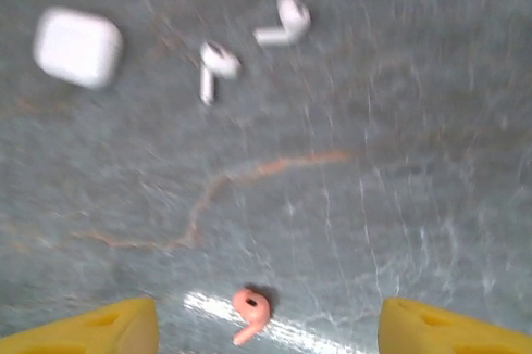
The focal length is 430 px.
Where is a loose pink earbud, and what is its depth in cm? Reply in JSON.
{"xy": [251, 314], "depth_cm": 22.4}
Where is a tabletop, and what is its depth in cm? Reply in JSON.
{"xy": [436, 172], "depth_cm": 20.6}
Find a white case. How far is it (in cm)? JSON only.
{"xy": [77, 47], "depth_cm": 26.6}
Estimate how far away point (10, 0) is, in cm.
31.8
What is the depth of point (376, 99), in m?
0.218
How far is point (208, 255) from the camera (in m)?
0.247
